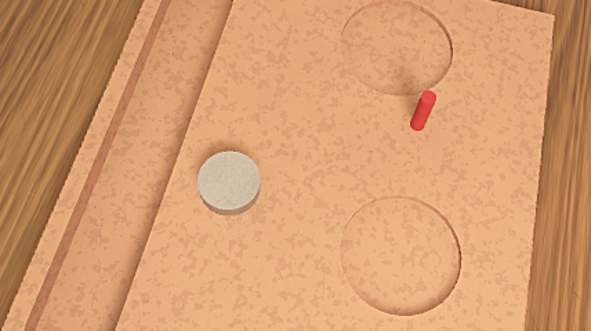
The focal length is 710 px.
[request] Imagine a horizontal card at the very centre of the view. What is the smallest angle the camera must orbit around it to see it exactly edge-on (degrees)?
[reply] 68
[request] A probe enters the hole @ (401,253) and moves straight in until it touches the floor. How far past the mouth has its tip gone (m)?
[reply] 0.003
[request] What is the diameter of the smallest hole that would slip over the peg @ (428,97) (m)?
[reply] 0.006
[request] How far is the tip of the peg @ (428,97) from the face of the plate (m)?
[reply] 0.024
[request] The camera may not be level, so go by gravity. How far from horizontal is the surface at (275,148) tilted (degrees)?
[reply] 0
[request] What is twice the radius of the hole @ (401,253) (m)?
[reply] 0.046
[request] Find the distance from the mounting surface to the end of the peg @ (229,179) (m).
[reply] 0.007
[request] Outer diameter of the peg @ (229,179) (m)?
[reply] 0.024
